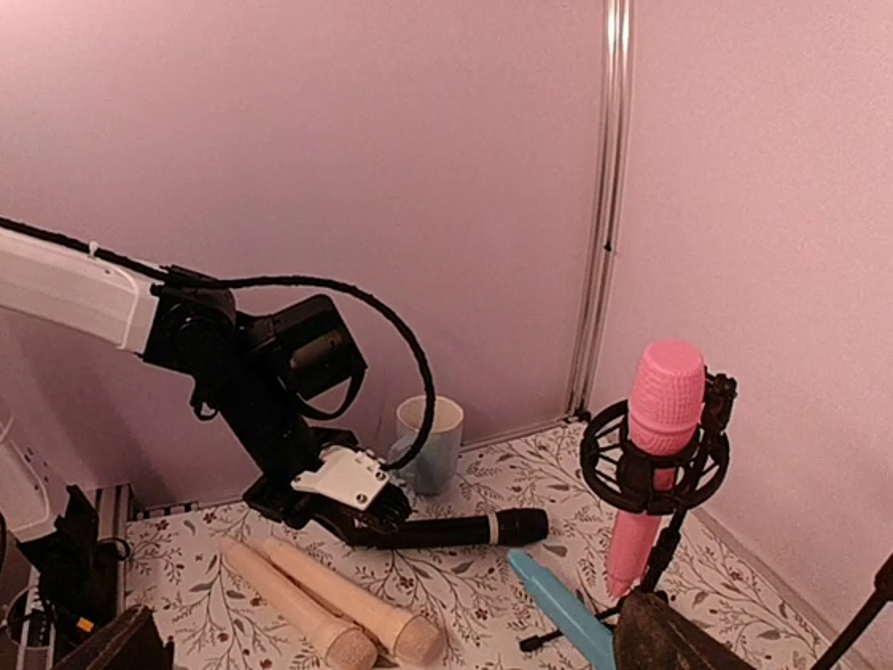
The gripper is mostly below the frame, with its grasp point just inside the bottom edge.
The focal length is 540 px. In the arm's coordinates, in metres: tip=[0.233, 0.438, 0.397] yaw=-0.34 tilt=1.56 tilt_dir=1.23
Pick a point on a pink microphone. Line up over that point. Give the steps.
Pink microphone: at (664, 403)
Going straight down, the gripper lands: below the image
Error right in the image ≈ 0.151 m
Error up in the image ≈ 0.168 m
Image right, in the arm's axes = (cos(yaw), sin(yaw)) = (cos(-0.34), sin(-0.34)) = (0.943, -0.333)
Image up, in the arm's axes = (-sin(yaw), cos(yaw)) = (0.333, 0.943)
Move = error right × image right + error up × image up = 0.151 × (0.943, -0.333) + 0.168 × (0.333, 0.943) = (0.198, 0.108) m
Target = tip + move = (0.233, 0.438) + (0.198, 0.108) = (0.431, 0.546) m
Distance to move = √(0.198² + 0.108²) = 0.226 m
Lined up to begin with (within 0.02 m)? 0.226 ≥ 0.02, so no
